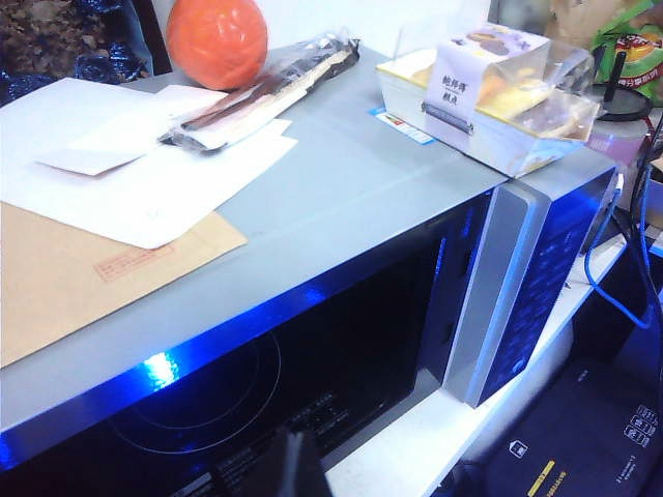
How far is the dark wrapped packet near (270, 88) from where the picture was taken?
36.1 cm
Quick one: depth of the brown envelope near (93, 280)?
21.7 cm
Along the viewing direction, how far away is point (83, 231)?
24.3 cm
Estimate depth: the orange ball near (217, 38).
33.3 cm
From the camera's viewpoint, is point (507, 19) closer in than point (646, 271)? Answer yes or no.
no
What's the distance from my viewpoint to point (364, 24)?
71.1 cm
